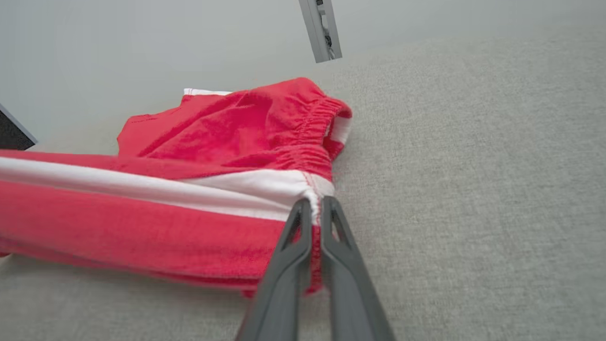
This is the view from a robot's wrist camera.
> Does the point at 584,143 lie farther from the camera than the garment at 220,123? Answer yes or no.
No
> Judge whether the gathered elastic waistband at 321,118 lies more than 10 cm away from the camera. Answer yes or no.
Yes
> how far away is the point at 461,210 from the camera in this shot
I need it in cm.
15.4 cm
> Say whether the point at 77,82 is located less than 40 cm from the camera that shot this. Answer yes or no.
No
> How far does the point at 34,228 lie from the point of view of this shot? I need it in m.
0.151 m
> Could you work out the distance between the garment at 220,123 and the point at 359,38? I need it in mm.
543 mm
